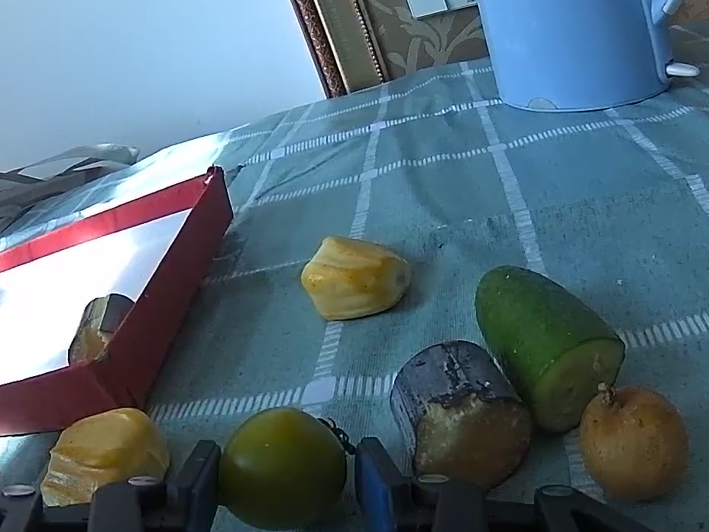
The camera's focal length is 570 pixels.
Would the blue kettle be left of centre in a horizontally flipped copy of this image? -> yes
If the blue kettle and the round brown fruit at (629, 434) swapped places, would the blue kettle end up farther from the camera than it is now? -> no
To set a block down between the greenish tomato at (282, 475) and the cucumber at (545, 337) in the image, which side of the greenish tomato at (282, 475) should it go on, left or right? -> right
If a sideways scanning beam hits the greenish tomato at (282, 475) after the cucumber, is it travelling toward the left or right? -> left
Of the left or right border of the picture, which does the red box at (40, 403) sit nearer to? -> left
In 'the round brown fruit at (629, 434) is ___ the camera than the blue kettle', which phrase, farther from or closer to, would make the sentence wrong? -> farther from
